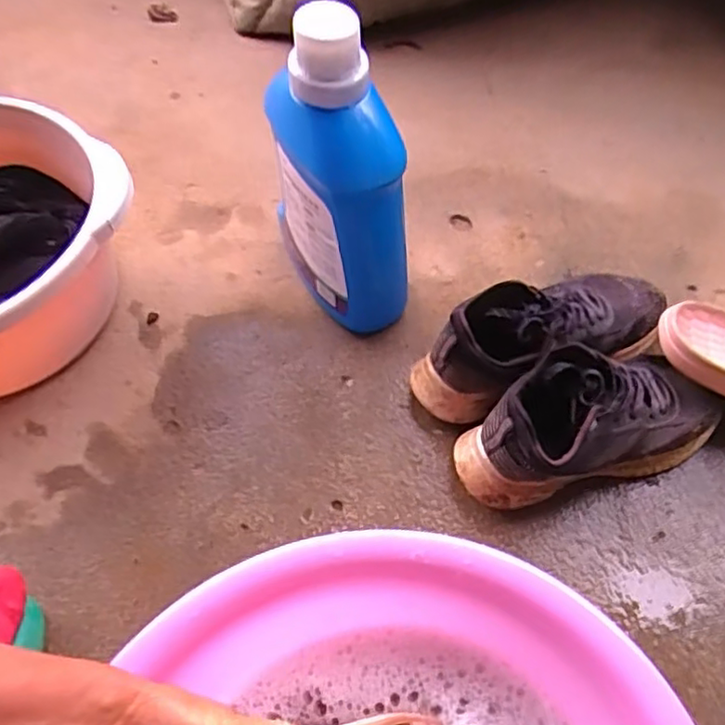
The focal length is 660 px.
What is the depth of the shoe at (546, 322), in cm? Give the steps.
Opposite edges: (412, 395), (645, 280)
True span across the line of sight ≈ 24.2 cm
Apparent span = √((645 - 412)² + (395 - 280)²) = 260 px
Distance from the camera = focal length · true span / apparent span = 660 · 24.2 / 260 = 61.4 cm
